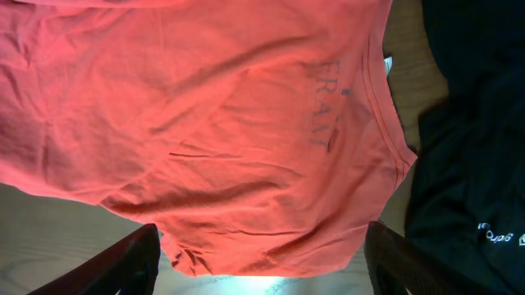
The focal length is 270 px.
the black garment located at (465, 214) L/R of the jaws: Right.
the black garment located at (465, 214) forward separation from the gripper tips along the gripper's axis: 158 mm.
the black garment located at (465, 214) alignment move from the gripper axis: Right: 221 mm, down: 114 mm.
